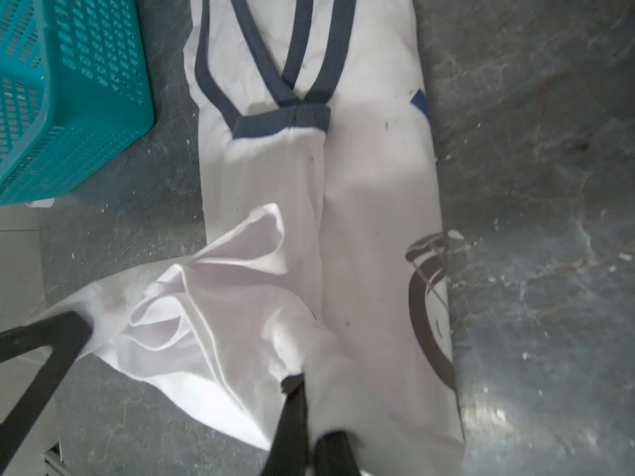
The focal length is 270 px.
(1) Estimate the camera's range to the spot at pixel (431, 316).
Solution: 17.2 centimeters
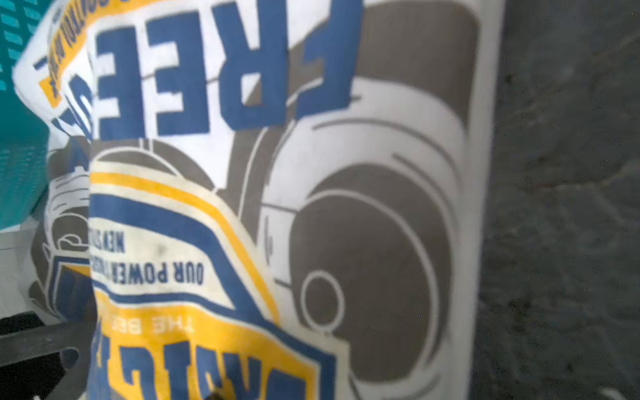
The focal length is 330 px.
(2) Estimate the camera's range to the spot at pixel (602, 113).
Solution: 6.4 centimeters
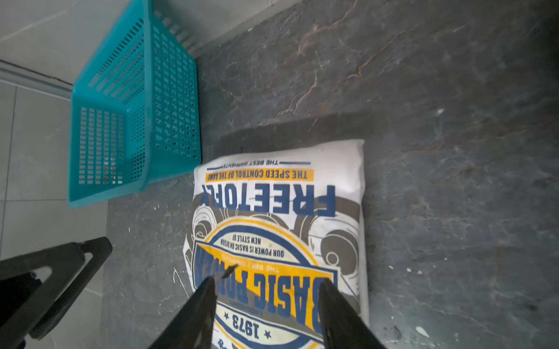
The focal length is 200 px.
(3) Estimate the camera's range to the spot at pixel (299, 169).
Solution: 18.6 centimeters
